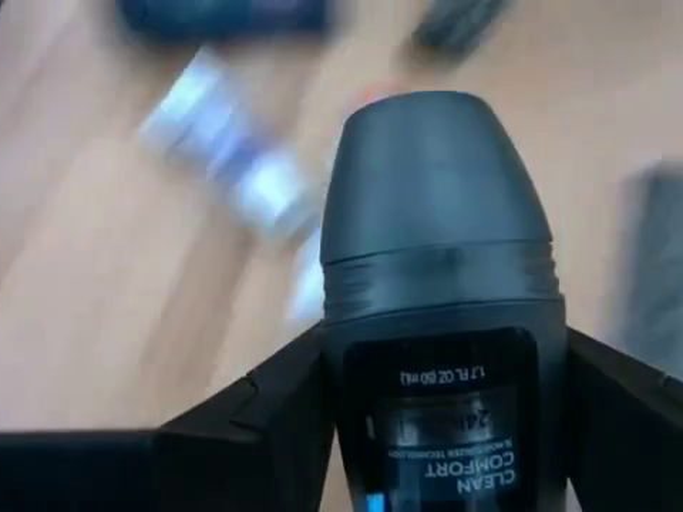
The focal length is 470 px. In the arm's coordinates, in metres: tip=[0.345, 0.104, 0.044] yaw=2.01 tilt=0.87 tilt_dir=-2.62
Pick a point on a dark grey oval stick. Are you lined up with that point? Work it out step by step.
Dark grey oval stick: at (441, 243)
Spot straight below the gripper: (436, 338)
Error right in the image ≈ 0.001 m
Error up in the image ≈ 0.000 m
Image right, in the arm's axes = (cos(yaw), sin(yaw)) = (cos(2.01), sin(2.01)) = (-0.425, 0.905)
Image up, in the arm's axes = (-sin(yaw), cos(yaw)) = (-0.905, -0.425)
Move = error right * image right + error up * image up = 0.001 * (-0.425, 0.905) + 0.000 * (-0.905, -0.425) = (0.000, 0.001) m
New position = tip + move = (0.345, 0.104) + (0.000, 0.001) = (0.345, 0.105) m
Length of the move = sqrt(0.000^2 + 0.001^2) = 0.001 m
Lined up (within 0.02 m)? 0.001 < 0.02, so yes
